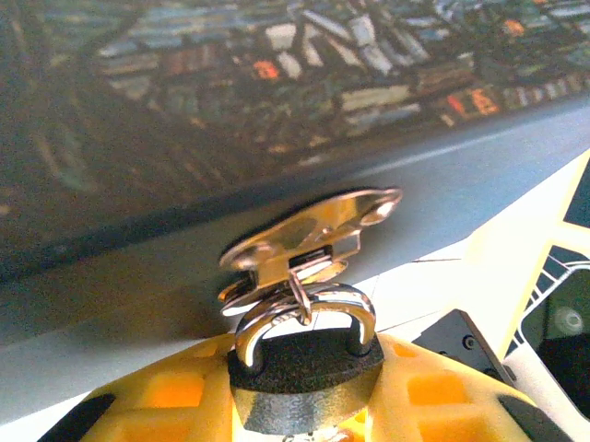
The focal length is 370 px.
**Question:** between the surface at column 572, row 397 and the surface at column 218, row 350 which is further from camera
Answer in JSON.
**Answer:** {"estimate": "surface at column 572, row 397"}

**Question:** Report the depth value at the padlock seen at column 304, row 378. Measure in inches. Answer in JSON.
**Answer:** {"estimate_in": 3.0}

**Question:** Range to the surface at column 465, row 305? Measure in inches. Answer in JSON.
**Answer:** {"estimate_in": 26.5}

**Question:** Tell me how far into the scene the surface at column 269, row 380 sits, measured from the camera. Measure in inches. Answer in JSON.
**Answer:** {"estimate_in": 3.0}

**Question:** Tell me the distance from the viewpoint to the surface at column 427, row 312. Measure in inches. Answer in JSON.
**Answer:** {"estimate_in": 23.7}

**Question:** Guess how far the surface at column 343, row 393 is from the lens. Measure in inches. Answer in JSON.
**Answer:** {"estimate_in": 3.1}

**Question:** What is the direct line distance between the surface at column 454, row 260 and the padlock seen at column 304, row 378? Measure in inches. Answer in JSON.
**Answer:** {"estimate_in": 23.5}

